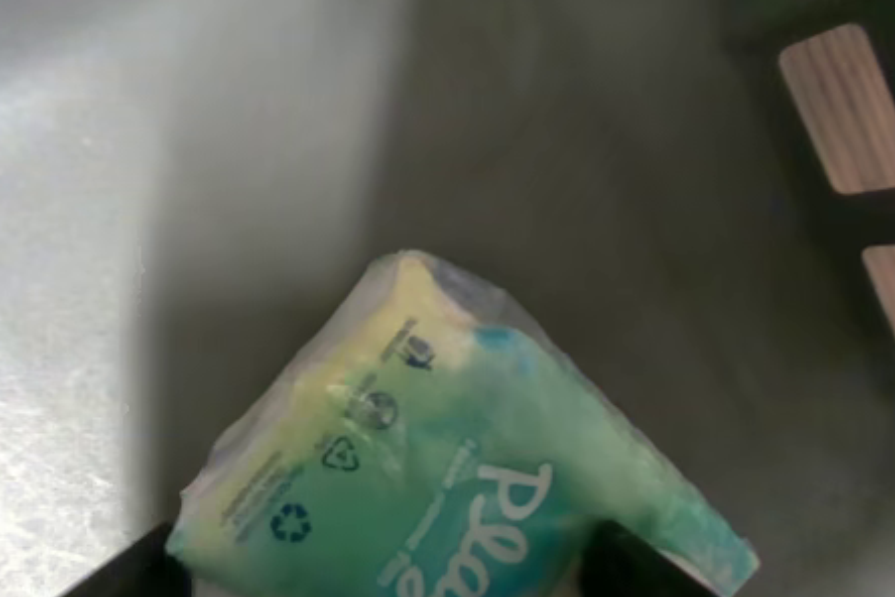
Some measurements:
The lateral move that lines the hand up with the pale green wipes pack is 0.004 m to the right.
